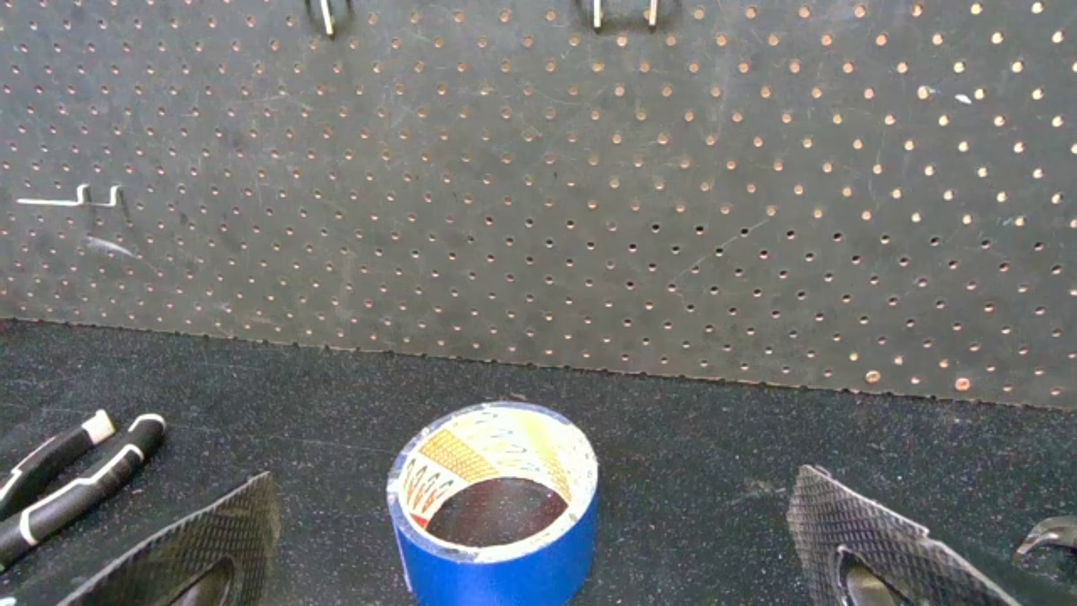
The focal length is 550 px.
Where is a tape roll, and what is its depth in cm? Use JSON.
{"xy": [502, 443], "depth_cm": 27.4}
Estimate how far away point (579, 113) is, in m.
0.310
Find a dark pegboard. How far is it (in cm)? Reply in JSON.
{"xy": [734, 194], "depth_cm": 31.3}
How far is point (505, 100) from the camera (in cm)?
31.5
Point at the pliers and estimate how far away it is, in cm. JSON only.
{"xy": [31, 520], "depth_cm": 27.4}
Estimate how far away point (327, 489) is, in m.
0.296
